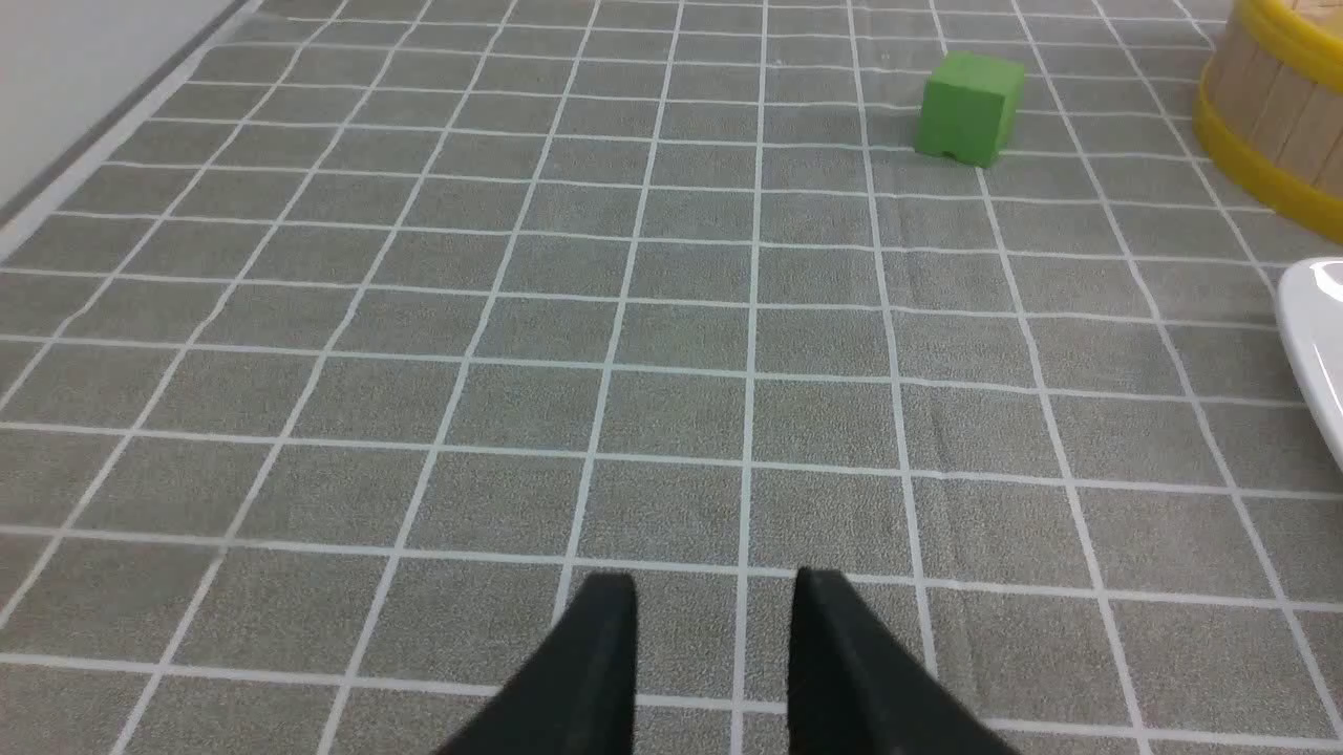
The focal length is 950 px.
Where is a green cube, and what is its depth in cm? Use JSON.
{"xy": [970, 109], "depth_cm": 41.8}
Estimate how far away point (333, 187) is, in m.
0.413
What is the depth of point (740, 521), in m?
0.274
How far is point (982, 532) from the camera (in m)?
0.272
